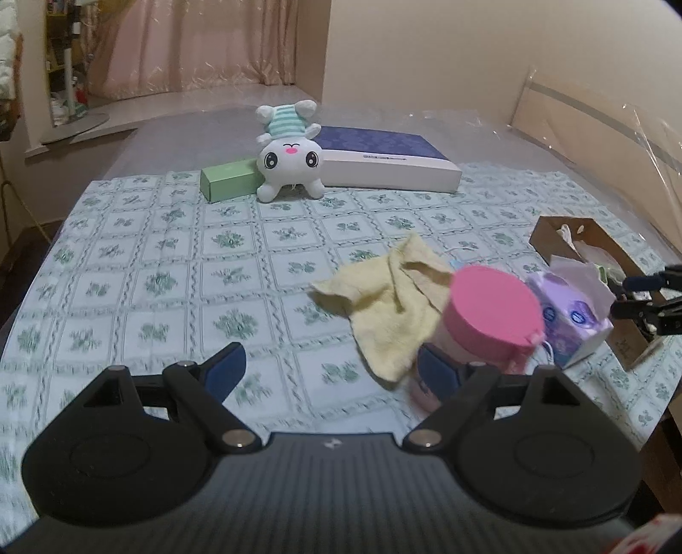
In this photo, of pixel (230,201) and pixel (204,45), the one closer to the camera is pixel (230,201).
The camera sees pixel (417,153) at a depth of 711 millimeters.
The 3D distance between pixel (291,152) and pixel (204,45) comes to 1710 millimeters.
The estimated depth of pixel (237,527) from the camera is 35 millimeters.
The estimated distance from pixel (390,9) to pixel (230,201) is 1258 millimeters.
Pixel (291,152) lies at roughly 540 millimeters from the camera.
From where the picture was taken, pixel (390,9) is about 1072 millimeters away.
